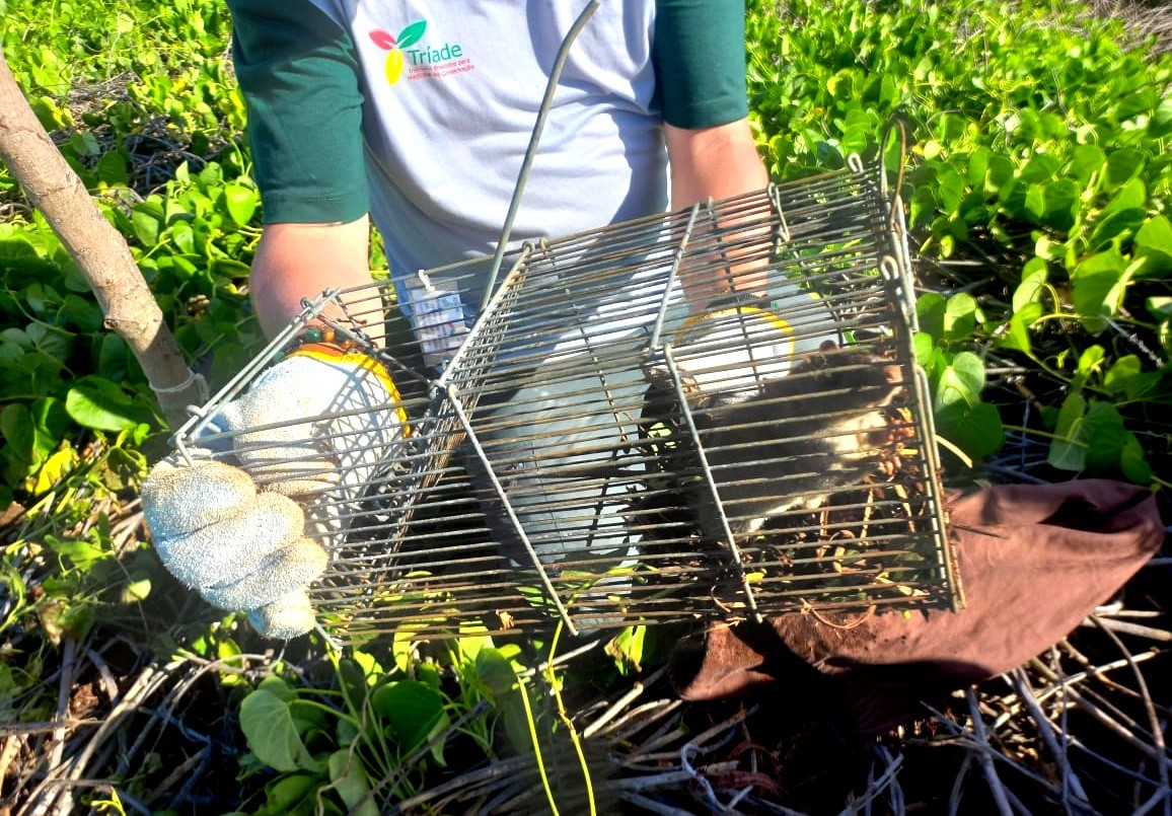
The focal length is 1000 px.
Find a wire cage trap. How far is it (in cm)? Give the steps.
Pixel: (639, 431)
Opposite edges: (188, 454), (921, 378)
Span in pixels = sqrt((921 - 188)^2 + (454 - 378)^2) = 737 px
True span ≈ 42.3 cm
Distance from the camera = focal length * true span / span in pixels = 1000 * 42.3 / 737 = 57.4 cm
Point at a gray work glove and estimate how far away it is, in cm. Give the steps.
Pixel: (276, 486)
Opposite edges: (201, 593), (365, 357)
Span in pixels = sqrt((365 - 201)^2 + (593 - 357)^2) = 287 px
True span ≈ 15.9 cm
Distance from the camera = focal length * true span / span in pixels = 1000 * 15.9 / 287 = 55.4 cm
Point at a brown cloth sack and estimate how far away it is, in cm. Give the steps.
Pixel: (969, 645)
Opposite edges: (684, 697), (1159, 522)
Span in pixels = sqrt((1159 - 684)^2 + (697 - 522)^2) = 506 px
True span ≈ 29.9 cm
Distance from the camera = focal length * true span / span in pixels = 1000 * 29.9 / 506 = 59.1 cm
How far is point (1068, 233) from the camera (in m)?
0.824
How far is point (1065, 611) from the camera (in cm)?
59.0
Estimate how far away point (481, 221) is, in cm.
79.7
